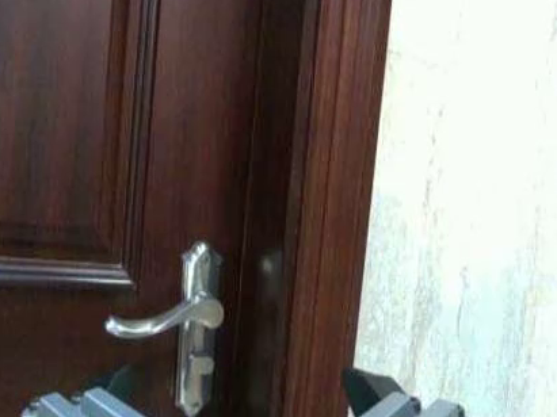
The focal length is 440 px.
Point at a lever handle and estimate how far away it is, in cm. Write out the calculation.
Pixel: (202, 308)
Edge pixels: (104, 325), (222, 308)
Size in the image = √((222 − 104)² + (325 − 308)²) = 119 px
Physical size ≈ 11.9 cm
Depth = focal length × physical size / size in the image = 440 × 11.9 / 119 = 44.0 cm
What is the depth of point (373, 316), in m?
0.442
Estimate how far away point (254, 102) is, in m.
0.485
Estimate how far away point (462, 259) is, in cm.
47.4
